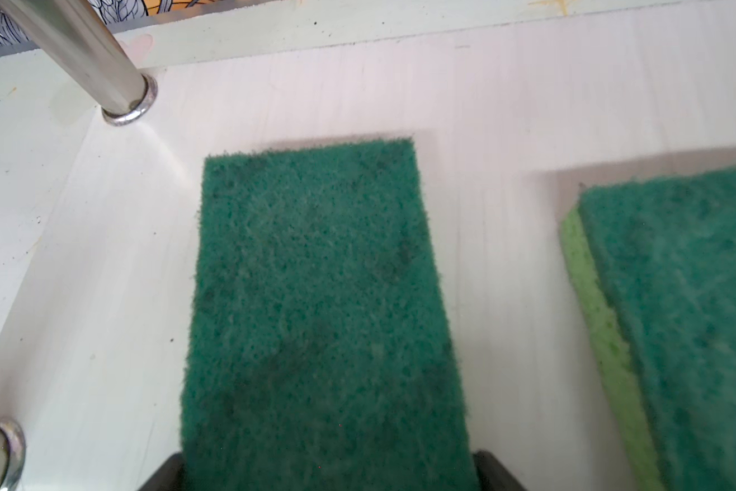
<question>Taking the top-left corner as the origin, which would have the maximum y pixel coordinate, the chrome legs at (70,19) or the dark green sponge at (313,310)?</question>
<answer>The dark green sponge</answer>
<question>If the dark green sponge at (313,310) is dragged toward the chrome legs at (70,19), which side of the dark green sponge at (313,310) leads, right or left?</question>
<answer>Left</answer>
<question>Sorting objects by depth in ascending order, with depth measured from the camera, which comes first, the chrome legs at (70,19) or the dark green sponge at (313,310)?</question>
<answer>The dark green sponge</answer>
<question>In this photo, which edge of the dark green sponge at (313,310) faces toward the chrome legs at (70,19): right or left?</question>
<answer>Left</answer>
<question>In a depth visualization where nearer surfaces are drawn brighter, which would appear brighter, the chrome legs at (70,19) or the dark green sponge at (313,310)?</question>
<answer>The dark green sponge</answer>
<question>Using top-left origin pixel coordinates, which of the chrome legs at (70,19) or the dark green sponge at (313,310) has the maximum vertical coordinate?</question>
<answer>The dark green sponge</answer>
